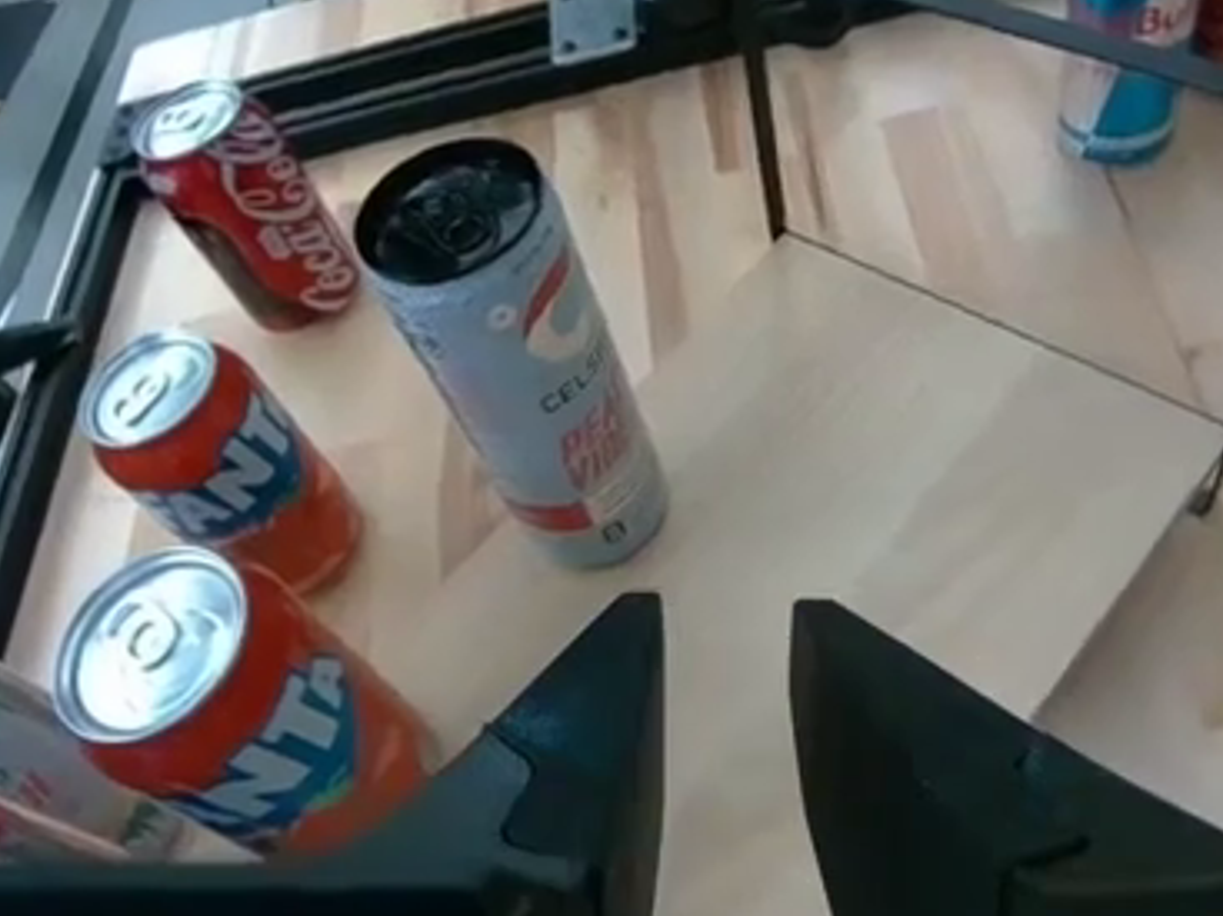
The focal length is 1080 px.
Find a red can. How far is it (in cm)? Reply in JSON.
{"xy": [214, 158], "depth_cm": 48.1}
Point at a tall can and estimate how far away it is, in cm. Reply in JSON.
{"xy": [461, 228], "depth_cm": 28.9}
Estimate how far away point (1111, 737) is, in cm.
36.7
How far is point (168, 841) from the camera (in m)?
0.41
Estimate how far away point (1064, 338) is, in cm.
46.1
